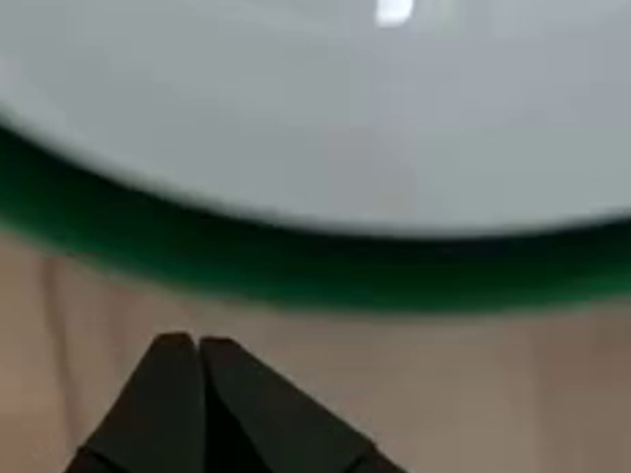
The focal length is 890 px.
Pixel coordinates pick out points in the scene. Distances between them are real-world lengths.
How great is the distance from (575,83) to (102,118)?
8.0cm

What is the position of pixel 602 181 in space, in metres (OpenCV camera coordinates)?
(0.047, -0.009, 0.162)

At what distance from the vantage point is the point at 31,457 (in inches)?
6.66

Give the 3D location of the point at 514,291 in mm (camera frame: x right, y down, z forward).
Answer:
(32, 9, 157)

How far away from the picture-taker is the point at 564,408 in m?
0.170

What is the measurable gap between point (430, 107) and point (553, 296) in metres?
0.037

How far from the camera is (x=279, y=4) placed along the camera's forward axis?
15.5 cm

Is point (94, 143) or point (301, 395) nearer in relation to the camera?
point (301, 395)

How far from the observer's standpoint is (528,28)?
6.24 inches

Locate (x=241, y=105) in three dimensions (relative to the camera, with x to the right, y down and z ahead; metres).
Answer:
(-0.013, -0.023, 0.156)

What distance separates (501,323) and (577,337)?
1.3 centimetres

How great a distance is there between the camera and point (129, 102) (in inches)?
6.01

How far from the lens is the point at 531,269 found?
0.159 metres

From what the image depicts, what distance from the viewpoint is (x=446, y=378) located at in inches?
6.65

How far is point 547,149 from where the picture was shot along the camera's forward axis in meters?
0.161

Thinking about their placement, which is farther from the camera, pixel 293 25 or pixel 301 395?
pixel 293 25

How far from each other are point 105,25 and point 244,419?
0.308ft

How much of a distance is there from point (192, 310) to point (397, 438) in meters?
0.045

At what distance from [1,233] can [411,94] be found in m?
0.079

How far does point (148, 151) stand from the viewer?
15.3 cm
